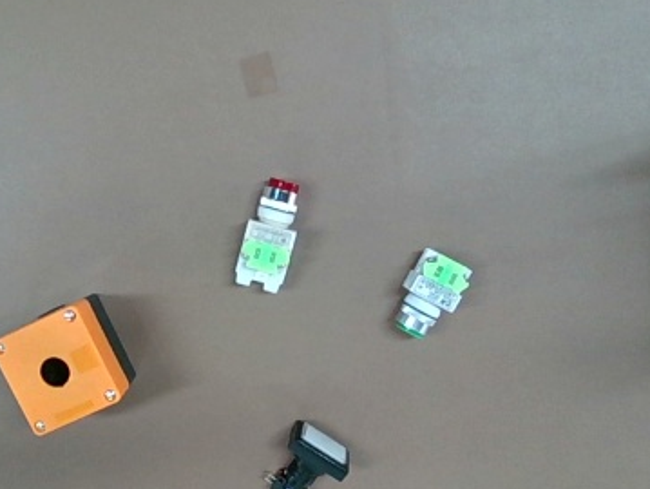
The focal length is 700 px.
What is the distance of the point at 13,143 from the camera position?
52.2cm

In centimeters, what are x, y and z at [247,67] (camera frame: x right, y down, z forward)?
(-5.9, -13.1, 53.3)

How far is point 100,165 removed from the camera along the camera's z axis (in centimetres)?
52.9

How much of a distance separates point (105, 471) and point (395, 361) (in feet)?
0.832

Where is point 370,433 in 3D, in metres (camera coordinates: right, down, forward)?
(0.036, 0.153, 0.566)

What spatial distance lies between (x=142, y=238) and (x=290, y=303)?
0.416 feet

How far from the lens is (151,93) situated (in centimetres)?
52.8

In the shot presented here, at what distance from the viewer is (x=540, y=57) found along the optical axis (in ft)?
1.807

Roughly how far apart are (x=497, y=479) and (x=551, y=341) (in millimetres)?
120

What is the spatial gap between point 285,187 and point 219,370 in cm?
15.4

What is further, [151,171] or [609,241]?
[609,241]

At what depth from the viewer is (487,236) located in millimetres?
559

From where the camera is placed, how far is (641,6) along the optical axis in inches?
21.80

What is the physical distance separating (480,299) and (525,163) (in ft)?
0.353

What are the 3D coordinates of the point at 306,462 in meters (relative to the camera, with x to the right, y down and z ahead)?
(-0.014, 0.168, 0.532)

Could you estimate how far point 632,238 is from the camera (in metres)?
0.569

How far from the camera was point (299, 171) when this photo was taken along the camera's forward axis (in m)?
0.543

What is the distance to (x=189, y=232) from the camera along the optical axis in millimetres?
539

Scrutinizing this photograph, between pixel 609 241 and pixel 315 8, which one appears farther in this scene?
pixel 609 241

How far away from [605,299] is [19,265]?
1.507 feet
